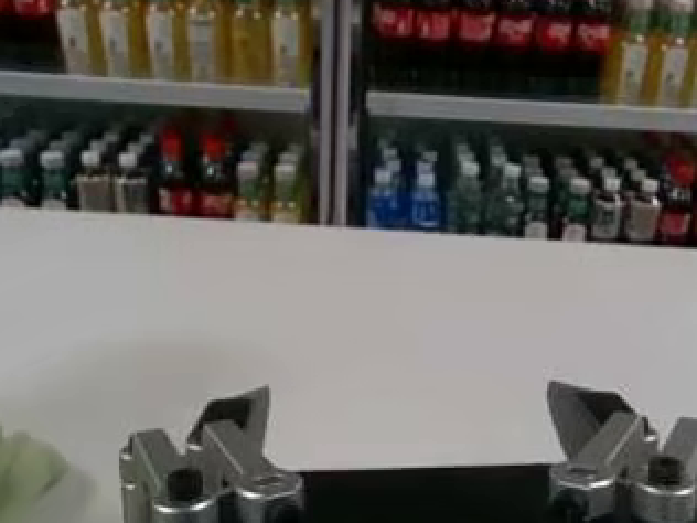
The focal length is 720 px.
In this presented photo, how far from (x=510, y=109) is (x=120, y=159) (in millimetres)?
728

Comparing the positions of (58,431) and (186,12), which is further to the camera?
(186,12)

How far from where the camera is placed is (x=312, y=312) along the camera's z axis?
41.7 centimetres

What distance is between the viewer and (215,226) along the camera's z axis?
53.9cm

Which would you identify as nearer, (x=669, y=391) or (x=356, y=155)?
(x=669, y=391)

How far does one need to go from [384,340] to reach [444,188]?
1048 mm

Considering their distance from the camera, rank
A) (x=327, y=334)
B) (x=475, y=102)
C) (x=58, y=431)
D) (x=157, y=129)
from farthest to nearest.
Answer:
(x=157, y=129) → (x=475, y=102) → (x=327, y=334) → (x=58, y=431)

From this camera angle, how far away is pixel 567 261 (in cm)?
49.6

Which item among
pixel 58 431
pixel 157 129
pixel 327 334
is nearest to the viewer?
pixel 58 431

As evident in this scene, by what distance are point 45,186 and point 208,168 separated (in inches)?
12.31

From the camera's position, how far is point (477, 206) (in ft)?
4.509

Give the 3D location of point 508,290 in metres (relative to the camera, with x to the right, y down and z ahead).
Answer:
(0.102, 0.018, 0.451)

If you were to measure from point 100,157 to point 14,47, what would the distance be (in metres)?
0.229

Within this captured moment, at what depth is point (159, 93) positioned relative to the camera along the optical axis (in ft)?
4.276

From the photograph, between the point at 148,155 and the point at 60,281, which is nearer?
the point at 60,281

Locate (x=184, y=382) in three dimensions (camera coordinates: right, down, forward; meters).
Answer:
(-0.076, 0.057, 0.349)

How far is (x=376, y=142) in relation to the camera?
153.0cm

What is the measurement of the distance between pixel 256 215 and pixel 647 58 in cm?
77.5

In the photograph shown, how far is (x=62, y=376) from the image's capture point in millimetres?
353

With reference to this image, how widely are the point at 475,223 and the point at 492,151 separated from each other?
6.73 inches

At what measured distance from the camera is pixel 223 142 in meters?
1.408

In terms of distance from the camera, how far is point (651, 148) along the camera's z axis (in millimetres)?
1489

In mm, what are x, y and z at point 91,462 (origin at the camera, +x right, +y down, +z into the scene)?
(-102, 80, 297)
